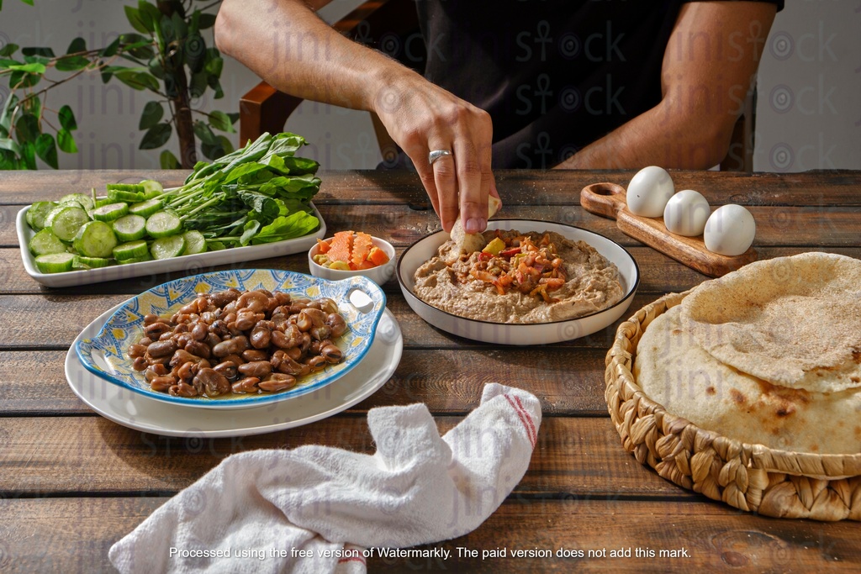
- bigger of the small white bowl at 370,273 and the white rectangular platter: the white rectangular platter
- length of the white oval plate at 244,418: 252 mm
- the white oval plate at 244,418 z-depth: 966 mm
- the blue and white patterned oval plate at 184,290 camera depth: 1113 mm
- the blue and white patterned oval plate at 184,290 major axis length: 278 mm
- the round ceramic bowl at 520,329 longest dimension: 215 mm
